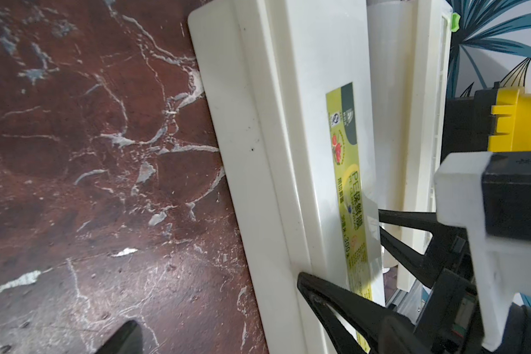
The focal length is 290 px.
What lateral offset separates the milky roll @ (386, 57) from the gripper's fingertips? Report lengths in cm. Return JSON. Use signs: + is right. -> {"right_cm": 14.6}
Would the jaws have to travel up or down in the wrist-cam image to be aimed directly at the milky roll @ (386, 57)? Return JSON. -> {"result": "up"}
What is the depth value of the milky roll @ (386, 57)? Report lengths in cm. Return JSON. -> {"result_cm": 33.2}
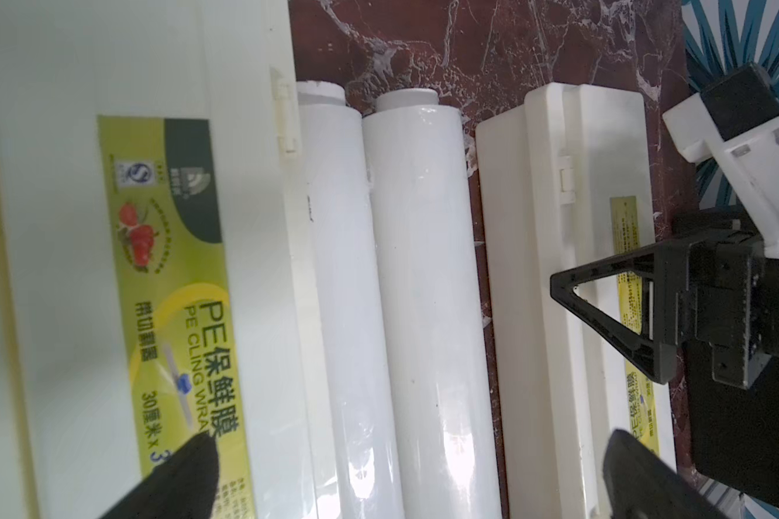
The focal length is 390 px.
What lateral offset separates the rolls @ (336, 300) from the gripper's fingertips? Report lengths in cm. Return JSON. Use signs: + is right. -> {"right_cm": -3.6}
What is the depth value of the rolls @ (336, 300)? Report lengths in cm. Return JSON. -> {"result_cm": 19.5}
